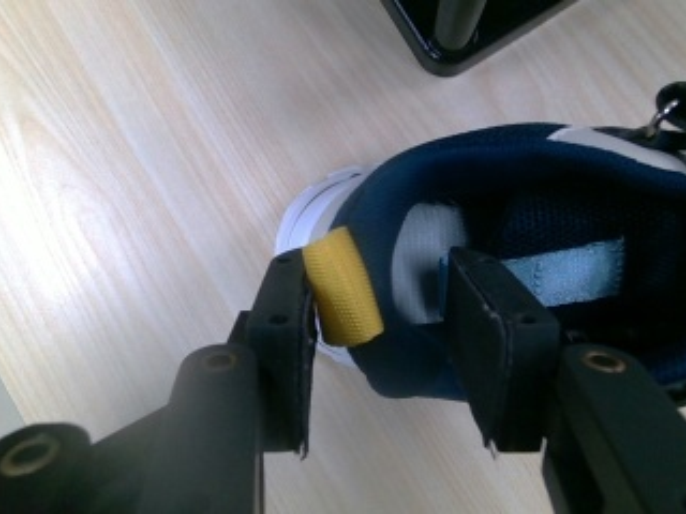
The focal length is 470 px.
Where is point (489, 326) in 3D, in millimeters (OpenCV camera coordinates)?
(24, 12, 77)

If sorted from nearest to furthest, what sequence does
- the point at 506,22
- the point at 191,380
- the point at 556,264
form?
the point at 191,380 < the point at 556,264 < the point at 506,22

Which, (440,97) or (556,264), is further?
(440,97)

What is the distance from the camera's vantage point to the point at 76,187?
0.209 metres

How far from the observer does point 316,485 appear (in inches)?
7.81

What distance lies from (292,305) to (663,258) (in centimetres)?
10.3

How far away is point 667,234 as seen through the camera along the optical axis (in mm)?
120

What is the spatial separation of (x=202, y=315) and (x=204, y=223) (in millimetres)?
40

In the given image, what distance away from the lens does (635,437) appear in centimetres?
5.3

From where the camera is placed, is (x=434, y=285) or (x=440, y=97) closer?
(x=434, y=285)

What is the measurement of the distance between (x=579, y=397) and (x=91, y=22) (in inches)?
9.53

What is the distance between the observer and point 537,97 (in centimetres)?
19.1

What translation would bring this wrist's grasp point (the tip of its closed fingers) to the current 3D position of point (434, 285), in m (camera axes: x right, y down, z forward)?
(0.015, 0.001, 0.006)

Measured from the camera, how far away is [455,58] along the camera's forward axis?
184mm

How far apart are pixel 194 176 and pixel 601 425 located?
186mm

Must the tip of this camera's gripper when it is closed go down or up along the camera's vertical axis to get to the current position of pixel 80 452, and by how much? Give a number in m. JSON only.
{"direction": "down", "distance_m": 0.018}

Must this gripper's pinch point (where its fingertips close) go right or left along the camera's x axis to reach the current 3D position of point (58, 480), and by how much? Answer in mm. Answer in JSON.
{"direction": "left", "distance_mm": 40}

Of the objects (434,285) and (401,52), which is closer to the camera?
(434,285)

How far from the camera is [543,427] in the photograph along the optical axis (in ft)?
0.242

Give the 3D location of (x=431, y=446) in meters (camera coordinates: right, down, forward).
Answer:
(0.037, 0.079, 0.194)

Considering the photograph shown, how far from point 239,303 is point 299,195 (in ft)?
0.174

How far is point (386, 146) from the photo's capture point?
0.643ft

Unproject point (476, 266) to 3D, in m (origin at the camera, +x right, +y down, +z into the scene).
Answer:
(0.026, 0.002, 0.092)

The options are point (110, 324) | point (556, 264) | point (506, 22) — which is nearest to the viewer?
point (556, 264)

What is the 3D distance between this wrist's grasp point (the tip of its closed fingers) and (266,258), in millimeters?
97

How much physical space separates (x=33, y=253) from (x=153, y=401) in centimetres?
8.7

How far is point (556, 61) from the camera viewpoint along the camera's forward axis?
190 mm
